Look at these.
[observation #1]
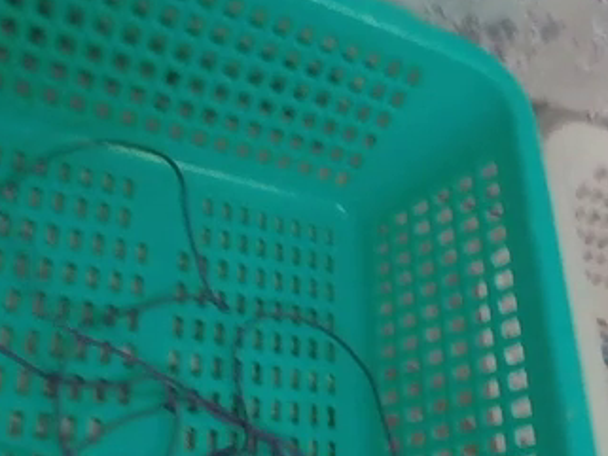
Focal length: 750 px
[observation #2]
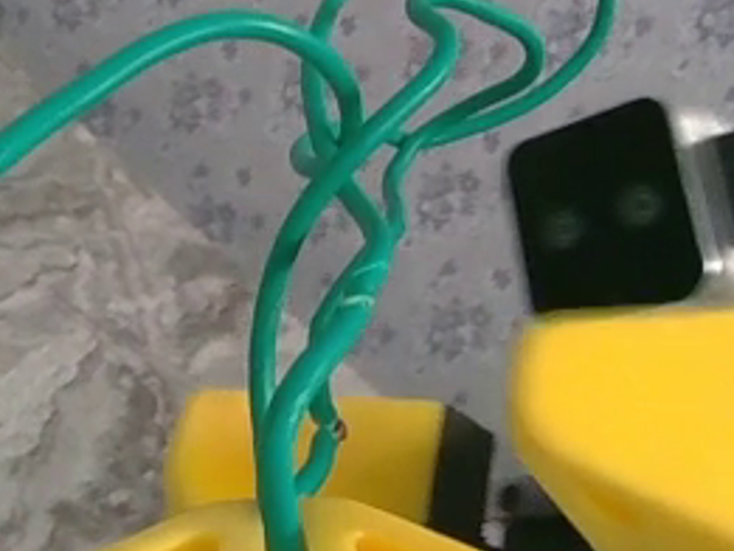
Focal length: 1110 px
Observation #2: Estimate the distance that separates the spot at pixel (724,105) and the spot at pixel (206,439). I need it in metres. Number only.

0.527

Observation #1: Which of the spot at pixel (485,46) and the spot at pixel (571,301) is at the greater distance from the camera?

spot at pixel (485,46)

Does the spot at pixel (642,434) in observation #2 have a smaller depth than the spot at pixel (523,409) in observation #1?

Yep

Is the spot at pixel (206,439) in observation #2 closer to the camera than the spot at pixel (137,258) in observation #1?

Yep

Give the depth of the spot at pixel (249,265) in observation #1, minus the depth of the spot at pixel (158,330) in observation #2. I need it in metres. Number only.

-0.251

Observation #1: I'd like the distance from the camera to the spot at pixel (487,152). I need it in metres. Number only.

0.323

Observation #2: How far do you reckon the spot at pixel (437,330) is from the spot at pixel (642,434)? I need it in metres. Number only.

0.609

